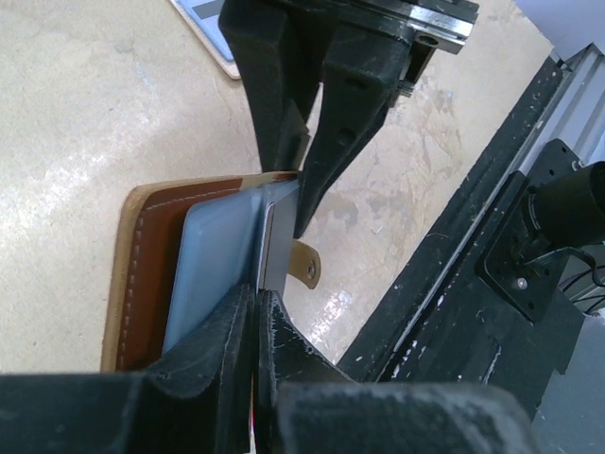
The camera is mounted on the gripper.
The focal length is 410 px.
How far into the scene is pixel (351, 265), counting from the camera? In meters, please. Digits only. 0.299
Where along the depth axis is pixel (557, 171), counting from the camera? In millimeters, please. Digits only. 415
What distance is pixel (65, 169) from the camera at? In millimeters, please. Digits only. 237
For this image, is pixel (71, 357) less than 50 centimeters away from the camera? Yes
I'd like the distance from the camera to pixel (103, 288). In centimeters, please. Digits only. 22.6
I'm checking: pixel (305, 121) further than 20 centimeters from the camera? No
